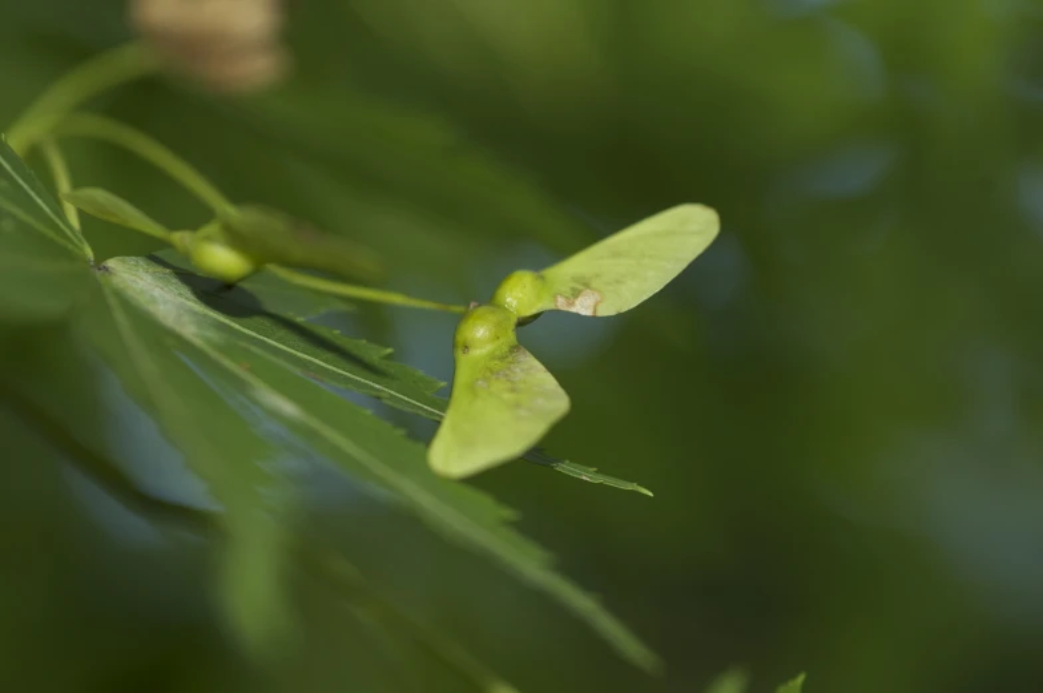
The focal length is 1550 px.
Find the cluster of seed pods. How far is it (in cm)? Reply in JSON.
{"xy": [511, 373], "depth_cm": 10.3}
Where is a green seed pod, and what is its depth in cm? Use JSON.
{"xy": [494, 398], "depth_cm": 9.9}
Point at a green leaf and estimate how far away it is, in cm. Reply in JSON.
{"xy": [297, 414], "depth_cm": 10.8}
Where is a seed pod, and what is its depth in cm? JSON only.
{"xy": [615, 266], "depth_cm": 11.6}
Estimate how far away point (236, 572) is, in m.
0.10
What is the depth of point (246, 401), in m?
0.11
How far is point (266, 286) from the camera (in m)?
0.12
